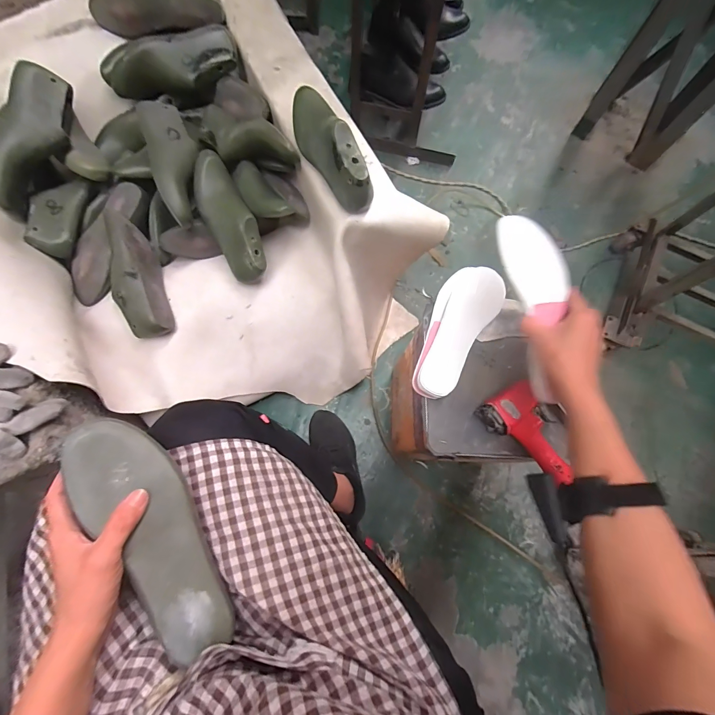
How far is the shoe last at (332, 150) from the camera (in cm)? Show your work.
Opposite edges: (294, 95), (371, 199)
Real size: about 22.7 cm
Size in the image = sqrt((371 - 294)^2 + (199 - 95)^2) = 129 px
Focal length: about 360 px
Depth = focal length * real size / size in the image = 360 * 22.7 / 129 = 63.3 cm
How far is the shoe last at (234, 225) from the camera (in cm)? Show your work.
Opposite edges: (196, 159), (262, 276)
Real size: about 27.0 cm
Size in the image = sqrt((262 - 196)^2 + (276 - 159)^2) = 134 px
Depth = focal length * real size / size in the image = 360 * 27.0 / 134 = 72.5 cm
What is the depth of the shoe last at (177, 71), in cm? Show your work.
Opposite edges: (102, 77), (238, 53)
Real size: about 29.3 cm
Size in the image = sqrt((238 - 102)^2 + (77 - 53)^2) = 138 px
Depth = focal length * real size / size in the image = 360 * 29.3 / 138 = 76.4 cm
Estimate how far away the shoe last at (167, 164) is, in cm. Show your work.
Opposite edges: (158, 100), (190, 225)
Real size: about 25.0 cm
Size in the image = sqrt((190 - 158)^2 + (225 - 100)^2) = 129 px
Depth = focal length * real size / size in the image = 360 * 25.0 / 129 = 69.8 cm
